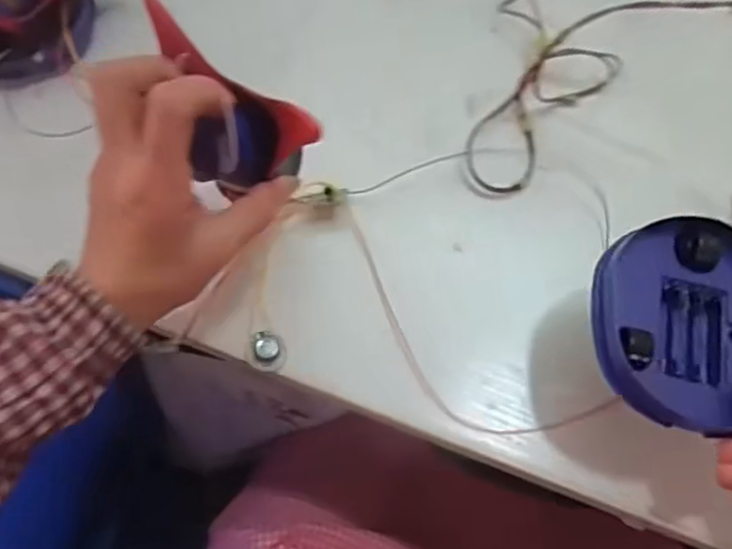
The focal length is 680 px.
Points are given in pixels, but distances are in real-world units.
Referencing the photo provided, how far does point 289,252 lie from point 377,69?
147mm

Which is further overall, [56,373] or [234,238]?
[234,238]

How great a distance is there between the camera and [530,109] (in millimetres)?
484

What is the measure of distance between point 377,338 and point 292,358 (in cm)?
5.4

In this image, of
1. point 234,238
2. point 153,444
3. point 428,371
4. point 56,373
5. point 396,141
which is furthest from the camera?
point 153,444

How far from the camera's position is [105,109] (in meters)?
0.305

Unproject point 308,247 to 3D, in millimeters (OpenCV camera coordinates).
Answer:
(-38, -16, 438)

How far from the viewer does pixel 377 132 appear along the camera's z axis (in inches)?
18.41

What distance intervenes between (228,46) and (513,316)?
0.265 m

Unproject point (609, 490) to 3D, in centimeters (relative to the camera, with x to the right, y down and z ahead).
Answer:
(13.5, 12.2, 38.8)

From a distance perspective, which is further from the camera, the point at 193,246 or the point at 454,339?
the point at 454,339

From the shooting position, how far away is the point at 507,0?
1.675 feet

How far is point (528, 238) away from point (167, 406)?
1.252ft

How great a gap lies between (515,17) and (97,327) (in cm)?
36.1

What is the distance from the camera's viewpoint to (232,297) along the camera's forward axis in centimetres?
42.2

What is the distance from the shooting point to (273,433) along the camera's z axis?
597mm

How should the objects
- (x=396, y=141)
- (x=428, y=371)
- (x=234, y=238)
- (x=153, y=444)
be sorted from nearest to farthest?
(x=234, y=238) → (x=428, y=371) → (x=396, y=141) → (x=153, y=444)

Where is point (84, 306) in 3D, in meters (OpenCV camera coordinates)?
(-0.134, 0.015, 0.313)

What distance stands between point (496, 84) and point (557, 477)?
0.859 feet

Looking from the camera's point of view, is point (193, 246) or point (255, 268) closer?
point (193, 246)

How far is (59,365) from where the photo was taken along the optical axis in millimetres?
298

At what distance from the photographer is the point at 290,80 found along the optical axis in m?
0.471

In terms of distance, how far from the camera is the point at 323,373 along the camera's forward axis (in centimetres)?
41.2
